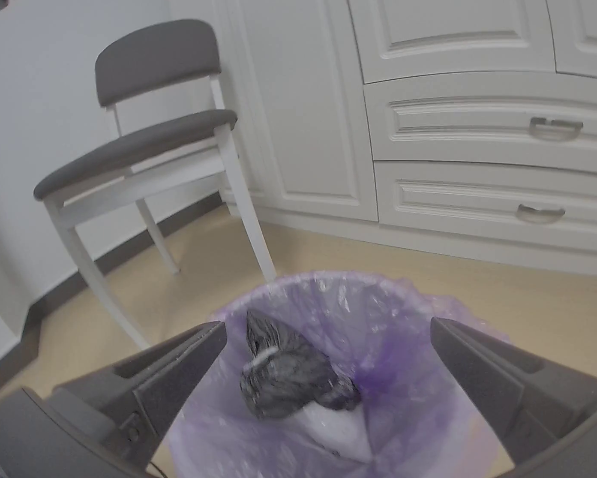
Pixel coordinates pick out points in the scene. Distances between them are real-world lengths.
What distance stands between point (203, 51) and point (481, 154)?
0.760 metres

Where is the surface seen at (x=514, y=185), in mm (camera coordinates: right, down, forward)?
(442, -99, 323)

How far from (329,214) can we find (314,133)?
0.252 meters

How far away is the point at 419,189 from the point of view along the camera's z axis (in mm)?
471

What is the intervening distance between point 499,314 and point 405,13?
0.641 metres

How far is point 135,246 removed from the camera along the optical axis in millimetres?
965

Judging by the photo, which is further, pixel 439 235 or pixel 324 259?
pixel 324 259

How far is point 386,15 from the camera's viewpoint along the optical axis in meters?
0.291

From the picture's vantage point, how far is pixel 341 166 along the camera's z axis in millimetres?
570

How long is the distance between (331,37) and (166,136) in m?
0.423

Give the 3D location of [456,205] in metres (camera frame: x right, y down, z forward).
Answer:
(0.362, -0.071, 0.432)

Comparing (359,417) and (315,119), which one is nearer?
(359,417)

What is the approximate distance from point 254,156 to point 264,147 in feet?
0.230

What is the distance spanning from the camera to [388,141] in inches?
17.73

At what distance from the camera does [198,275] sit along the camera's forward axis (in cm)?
73.8

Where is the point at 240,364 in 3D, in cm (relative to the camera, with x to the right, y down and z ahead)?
(-6.1, 12.9, 21.4)

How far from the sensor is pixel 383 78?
377 mm

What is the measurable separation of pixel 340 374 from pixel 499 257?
503mm

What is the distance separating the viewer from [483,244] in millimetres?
439

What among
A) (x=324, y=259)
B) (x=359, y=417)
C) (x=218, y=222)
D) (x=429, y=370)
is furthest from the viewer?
(x=218, y=222)

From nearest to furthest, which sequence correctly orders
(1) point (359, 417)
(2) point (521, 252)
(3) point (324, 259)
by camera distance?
(1) point (359, 417) < (2) point (521, 252) < (3) point (324, 259)

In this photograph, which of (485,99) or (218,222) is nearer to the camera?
(485,99)

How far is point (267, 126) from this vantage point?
2.134ft
